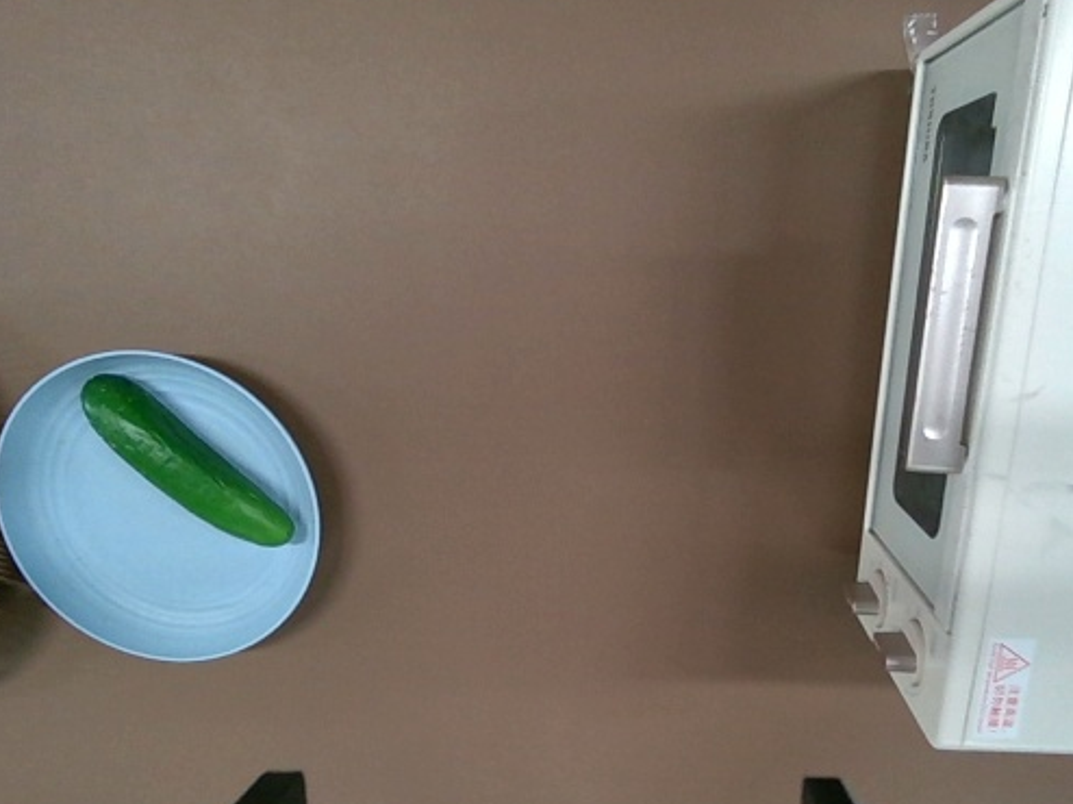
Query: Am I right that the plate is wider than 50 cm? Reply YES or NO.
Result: NO
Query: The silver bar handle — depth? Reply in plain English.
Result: In this image, the depth of the silver bar handle is roughly 36.2 cm.
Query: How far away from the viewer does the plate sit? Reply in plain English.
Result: Looking through the camera, the plate is about 60.9 cm away.
